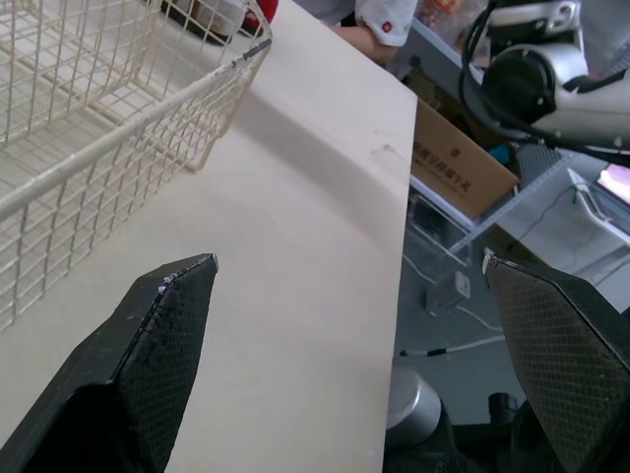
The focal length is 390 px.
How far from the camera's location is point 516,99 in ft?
1.02

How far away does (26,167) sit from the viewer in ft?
0.69

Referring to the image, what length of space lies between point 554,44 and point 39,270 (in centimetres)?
38.1

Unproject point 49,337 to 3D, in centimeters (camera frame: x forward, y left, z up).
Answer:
(16.6, 11.7, -4.4)

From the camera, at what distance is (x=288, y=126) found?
1.265 ft

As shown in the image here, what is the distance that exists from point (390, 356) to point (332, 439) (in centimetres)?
7.8

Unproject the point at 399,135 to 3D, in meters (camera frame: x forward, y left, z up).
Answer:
(0.521, -0.109, 0.135)

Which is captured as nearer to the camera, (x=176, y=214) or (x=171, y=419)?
(x=171, y=419)

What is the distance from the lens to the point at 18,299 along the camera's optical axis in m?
0.17

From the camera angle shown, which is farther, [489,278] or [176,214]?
[176,214]

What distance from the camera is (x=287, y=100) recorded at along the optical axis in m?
0.42

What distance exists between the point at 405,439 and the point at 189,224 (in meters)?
0.29

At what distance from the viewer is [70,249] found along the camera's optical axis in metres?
0.19

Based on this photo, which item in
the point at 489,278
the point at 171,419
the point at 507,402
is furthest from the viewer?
the point at 507,402

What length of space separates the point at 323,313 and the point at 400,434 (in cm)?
19.2

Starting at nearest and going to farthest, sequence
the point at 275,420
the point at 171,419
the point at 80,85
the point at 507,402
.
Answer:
1. the point at 171,419
2. the point at 275,420
3. the point at 80,85
4. the point at 507,402

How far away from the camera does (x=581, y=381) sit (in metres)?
0.07

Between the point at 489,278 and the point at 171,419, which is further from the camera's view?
the point at 489,278

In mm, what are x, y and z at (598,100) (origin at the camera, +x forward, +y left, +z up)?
(281, -205, 99)

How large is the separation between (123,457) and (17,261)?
0.405 feet

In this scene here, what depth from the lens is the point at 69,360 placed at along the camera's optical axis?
6.1 cm

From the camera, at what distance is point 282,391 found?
20.8 cm
